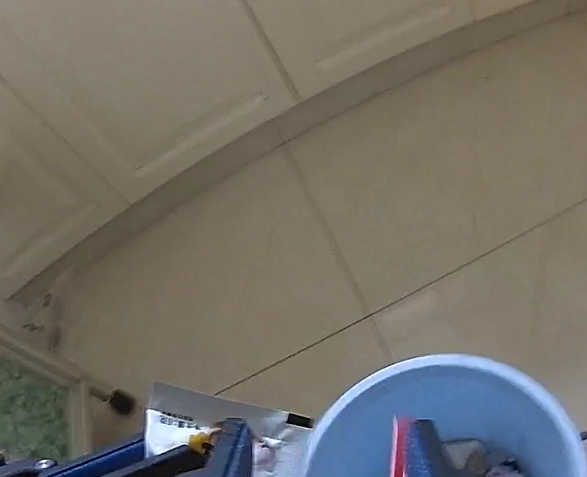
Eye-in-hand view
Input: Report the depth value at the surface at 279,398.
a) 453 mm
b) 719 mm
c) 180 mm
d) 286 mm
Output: b) 719 mm
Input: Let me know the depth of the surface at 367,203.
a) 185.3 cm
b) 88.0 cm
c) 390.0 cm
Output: b) 88.0 cm
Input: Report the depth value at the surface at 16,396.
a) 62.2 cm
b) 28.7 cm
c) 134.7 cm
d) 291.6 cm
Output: a) 62.2 cm
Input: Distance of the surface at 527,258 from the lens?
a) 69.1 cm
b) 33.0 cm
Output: a) 69.1 cm
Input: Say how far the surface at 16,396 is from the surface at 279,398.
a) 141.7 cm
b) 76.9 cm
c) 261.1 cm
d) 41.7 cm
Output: d) 41.7 cm
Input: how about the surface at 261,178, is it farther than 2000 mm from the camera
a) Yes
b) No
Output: b) No
